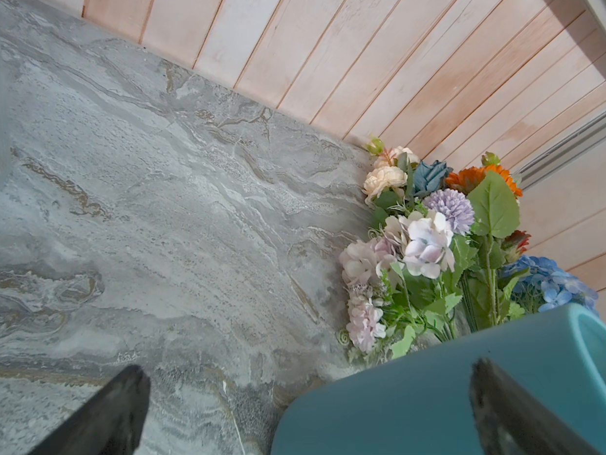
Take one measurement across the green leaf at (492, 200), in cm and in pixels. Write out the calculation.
Physical span ~ 8.1 cm
Edge pixels: (484, 178), (506, 236)
Span in pixels = sqrt((506 - 484)**2 + (236 - 178)**2) = 62 px
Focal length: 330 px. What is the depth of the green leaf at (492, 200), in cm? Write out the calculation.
Distance from the camera = focal length * physical span / span in pixels = 330 * 8.1 / 62 = 43.1 cm
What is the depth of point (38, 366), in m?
0.195
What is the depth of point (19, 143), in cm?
25.9
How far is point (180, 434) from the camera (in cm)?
21.7
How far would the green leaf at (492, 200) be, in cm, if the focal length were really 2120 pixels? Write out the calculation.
Distance from the camera = focal length * physical span / span in pixels = 2120 * 8.1 / 62 = 277.0 cm
